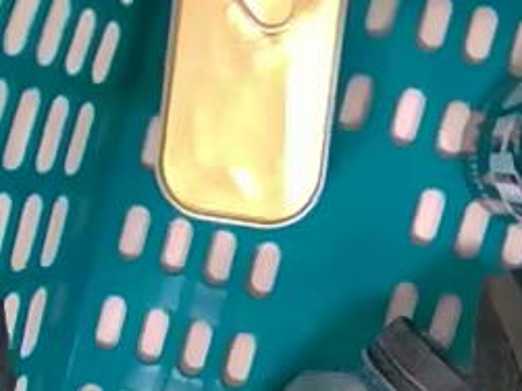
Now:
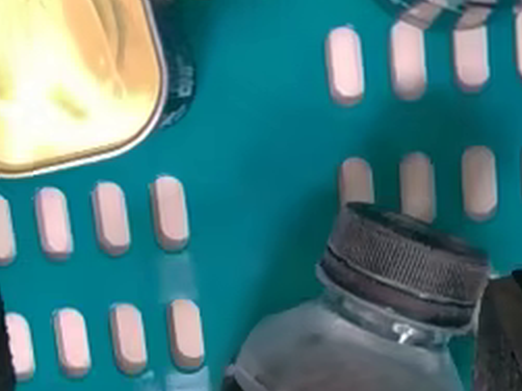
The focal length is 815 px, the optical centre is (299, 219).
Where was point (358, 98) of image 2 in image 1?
[427, 242]
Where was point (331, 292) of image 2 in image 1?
[368, 371]
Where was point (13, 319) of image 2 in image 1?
[114, 303]
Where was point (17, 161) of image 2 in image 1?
[197, 205]
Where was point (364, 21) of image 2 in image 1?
[453, 192]
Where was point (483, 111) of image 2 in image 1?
hidden
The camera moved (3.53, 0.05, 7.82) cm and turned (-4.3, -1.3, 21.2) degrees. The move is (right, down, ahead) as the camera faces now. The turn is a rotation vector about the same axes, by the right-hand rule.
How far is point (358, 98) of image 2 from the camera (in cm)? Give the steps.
Match in image 1: (427, 242)
Lens distortion: small
Without the rotation = (427, 242) rotated by (4.3, 1.3, -21.2) degrees = (434, 131)
Shift in x = 434 − 358 = 76 px
Pixels from centre = 434 − 299 = 135 px
Depth = (focal length × move right − pixels from centre × move ahead) ÷ shift = (815 × 3.53 − 135 × 7.82) ÷ 76 = (2876.95 − 1055.7) ÷ 76 = 1821.25 ÷ 76 = 24.0 cm
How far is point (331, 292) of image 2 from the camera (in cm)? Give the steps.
Match in image 1: (368, 371)
Lens distortion: small
Without the rotation = (368, 371) rotated by (4.3, 1.3, -21.2) degrees = (424, 272)
Shift in x = 424 − 331 = 93 px
Pixels from centre = 424 − 299 = 125 px
Depth = (focal length × move right − pixels from centre × move ahead) ÷ shift = (815 × 3.53 − 125 × 7.82) ÷ 93 = (2876.95 − 977.5) ÷ 93 = 1899.45 ÷ 93 = 20.4 cm
